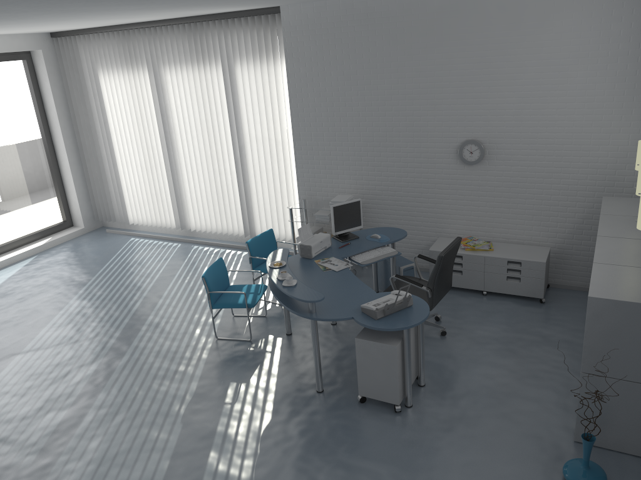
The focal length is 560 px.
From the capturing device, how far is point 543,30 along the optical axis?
5.39 meters

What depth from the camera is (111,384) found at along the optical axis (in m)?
5.08

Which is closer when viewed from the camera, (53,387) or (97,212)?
(53,387)

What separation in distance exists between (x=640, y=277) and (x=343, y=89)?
3.96 m

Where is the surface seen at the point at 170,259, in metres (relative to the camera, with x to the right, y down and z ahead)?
(-2.15, 0.27, 7.96)

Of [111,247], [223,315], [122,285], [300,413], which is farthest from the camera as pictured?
[111,247]

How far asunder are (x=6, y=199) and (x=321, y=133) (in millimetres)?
5107

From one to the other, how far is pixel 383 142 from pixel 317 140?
88 cm

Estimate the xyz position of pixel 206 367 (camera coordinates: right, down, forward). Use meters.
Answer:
(-1.07, 1.20, 5.21)

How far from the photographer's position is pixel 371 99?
644 centimetres

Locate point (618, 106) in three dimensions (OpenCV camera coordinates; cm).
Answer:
(285, -128, 532)

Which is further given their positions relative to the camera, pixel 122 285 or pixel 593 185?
pixel 122 285

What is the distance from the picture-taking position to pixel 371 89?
6397 mm

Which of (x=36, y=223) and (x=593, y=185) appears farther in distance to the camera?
(x=36, y=223)

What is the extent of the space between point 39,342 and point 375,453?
3956mm

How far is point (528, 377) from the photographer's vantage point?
15.4 ft

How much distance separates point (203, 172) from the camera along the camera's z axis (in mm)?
8055

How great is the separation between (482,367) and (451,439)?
99 cm

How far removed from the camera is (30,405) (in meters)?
4.86

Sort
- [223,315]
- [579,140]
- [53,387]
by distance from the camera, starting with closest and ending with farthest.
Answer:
1. [53,387]
2. [579,140]
3. [223,315]

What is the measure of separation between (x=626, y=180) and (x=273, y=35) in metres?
4.31

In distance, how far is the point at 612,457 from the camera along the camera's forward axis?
377 cm

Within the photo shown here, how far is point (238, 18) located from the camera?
6.99 meters
